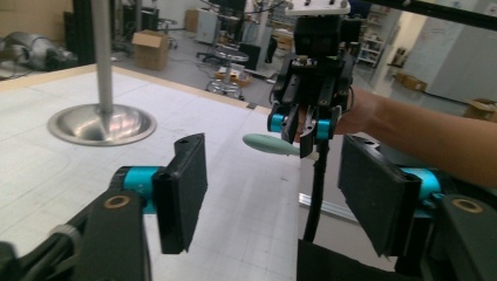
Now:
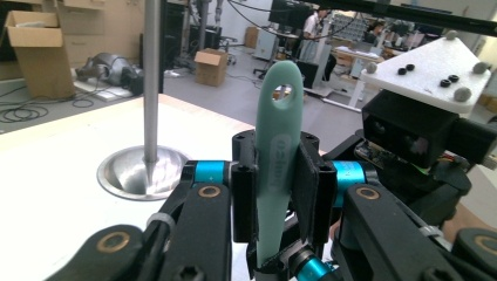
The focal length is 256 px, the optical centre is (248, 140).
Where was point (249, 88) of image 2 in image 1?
[193, 71]
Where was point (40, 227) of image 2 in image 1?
out of view
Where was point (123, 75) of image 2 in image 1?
[48, 58]
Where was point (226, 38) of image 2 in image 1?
[165, 20]
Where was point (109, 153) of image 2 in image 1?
[57, 110]
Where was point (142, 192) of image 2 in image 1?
[101, 139]
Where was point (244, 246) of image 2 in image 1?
hidden
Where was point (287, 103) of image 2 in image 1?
moved
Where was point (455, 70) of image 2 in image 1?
out of view
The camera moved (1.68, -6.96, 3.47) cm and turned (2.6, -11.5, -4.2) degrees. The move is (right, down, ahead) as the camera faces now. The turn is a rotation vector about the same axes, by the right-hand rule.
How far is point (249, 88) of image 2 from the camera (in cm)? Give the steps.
Same point in image 1: (193, 71)
Lens distortion: small
With the camera's turn undone = (193, 71) rotated by (-2.6, 11.5, 4.2) degrees = (250, 83)
Shift in y = 83 - 88 = -5 px, too small to triangulate
Estimated depth ≈ 319.1 cm
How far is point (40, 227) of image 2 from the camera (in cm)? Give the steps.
Same point in image 1: out of view, so can't triangulate
Estimated depth ≈ 28.1 cm
